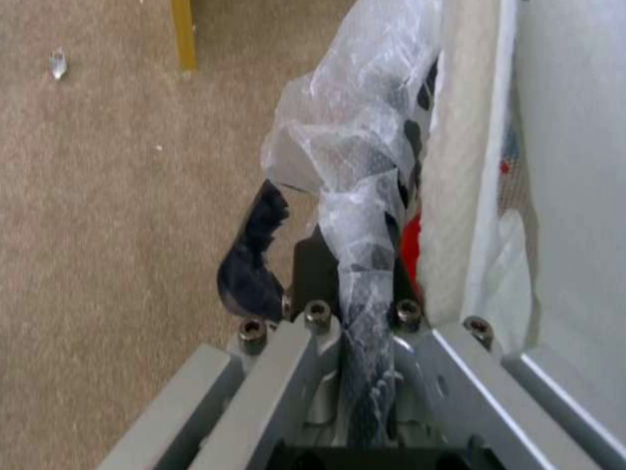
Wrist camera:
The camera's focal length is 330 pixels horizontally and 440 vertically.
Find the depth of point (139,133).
455 mm
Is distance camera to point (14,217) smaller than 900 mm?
Yep
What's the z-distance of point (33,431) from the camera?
333 mm
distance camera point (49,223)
396 mm
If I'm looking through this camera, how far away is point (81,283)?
383 mm
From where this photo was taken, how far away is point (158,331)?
386 mm
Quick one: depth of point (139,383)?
366 mm
